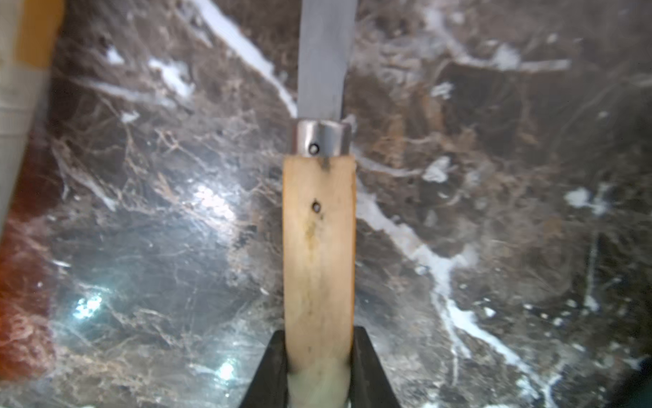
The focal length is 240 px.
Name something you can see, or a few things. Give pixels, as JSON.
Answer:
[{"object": "grey metal blade", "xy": [324, 70]}]

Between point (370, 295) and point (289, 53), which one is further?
point (370, 295)

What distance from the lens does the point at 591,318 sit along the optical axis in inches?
4.81

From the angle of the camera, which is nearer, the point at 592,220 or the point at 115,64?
the point at 115,64

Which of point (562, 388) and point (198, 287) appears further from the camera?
point (562, 388)

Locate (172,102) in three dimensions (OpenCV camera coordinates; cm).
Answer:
(-4.8, -3.0, 7.4)

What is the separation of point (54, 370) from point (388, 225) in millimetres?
151

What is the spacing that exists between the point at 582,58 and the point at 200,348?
0.18 meters

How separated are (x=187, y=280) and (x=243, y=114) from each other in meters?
0.06

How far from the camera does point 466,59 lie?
81 mm

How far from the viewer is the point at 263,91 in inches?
3.01

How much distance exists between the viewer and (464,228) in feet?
0.33

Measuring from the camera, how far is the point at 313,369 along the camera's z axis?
0.07 meters

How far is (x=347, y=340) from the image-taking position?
2.98 inches

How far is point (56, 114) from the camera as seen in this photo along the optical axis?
0.07 meters

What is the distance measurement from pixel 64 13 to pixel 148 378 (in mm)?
128

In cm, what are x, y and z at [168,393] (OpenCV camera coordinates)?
(-7.2, 8.1, 10.8)

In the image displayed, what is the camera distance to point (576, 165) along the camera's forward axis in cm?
9.7
